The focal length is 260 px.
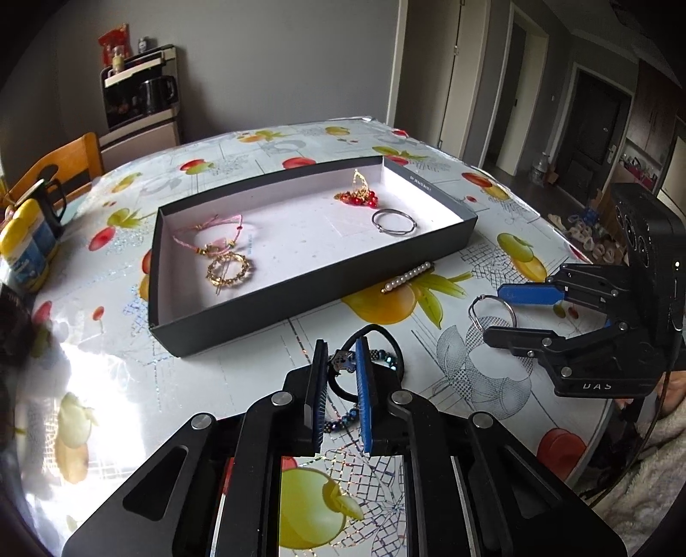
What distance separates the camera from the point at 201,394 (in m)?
0.146

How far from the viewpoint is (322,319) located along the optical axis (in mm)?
195

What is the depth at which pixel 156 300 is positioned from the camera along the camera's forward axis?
15.7cm

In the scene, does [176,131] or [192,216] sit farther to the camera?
[176,131]

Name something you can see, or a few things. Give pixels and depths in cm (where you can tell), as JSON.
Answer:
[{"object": "dark box", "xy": [240, 316], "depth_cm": 16.5}, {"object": "pink cord bracelet", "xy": [206, 232]}, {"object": "silver bangle", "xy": [393, 222]}]

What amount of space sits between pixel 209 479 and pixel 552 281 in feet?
0.798

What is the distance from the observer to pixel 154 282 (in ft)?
0.539

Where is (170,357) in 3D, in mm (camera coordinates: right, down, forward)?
(-129, 55, 161)

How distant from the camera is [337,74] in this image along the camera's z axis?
117.0 cm

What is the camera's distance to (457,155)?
2068 mm

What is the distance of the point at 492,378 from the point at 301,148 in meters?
0.468

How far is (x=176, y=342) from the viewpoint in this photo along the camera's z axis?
14.8cm

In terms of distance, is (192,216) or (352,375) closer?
(352,375)

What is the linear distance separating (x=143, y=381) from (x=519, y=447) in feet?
0.716

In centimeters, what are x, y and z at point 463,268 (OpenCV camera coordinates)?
(11.9, -1.6, 24.3)

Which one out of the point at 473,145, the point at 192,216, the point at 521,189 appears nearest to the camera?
the point at 192,216

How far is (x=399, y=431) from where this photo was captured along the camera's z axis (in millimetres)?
66

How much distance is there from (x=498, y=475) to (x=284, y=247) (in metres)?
0.236
